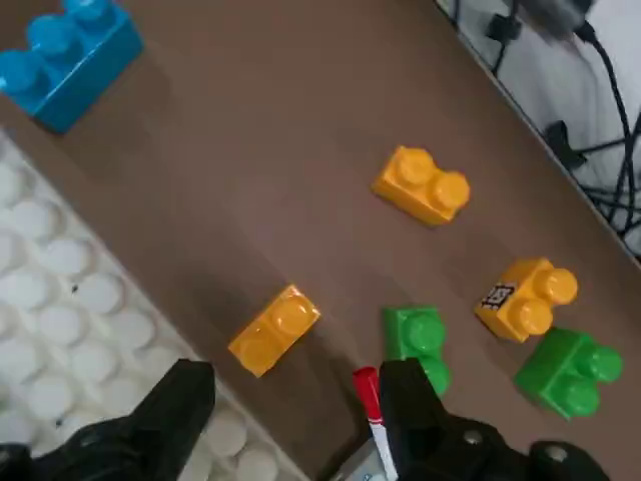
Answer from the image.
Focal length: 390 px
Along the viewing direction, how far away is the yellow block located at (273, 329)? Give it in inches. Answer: Roughly 10.3 in from the viewpoint.
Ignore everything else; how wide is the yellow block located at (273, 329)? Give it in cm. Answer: 3.2 cm wide.
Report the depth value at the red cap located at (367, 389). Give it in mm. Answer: 257 mm or so.
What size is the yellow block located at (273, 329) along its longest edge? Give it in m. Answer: 0.060 m or so.
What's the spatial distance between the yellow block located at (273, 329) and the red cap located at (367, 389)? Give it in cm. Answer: The distance is about 7.4 cm.
